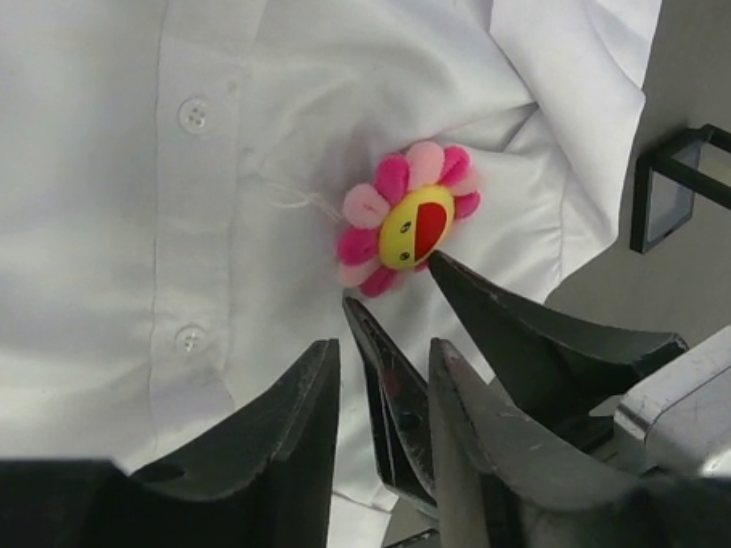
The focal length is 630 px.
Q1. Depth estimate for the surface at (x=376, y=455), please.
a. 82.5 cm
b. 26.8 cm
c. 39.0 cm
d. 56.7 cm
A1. b. 26.8 cm

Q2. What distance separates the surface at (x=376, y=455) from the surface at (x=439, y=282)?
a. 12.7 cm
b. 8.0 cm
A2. b. 8.0 cm

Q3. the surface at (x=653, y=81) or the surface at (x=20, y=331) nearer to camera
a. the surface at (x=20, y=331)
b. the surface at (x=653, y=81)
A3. a. the surface at (x=20, y=331)

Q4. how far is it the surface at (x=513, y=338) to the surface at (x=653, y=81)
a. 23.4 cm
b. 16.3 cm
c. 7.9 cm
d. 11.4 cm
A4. a. 23.4 cm

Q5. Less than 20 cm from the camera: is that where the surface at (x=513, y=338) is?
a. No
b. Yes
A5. a. No

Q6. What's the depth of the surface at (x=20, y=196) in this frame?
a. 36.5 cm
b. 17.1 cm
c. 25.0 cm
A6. b. 17.1 cm

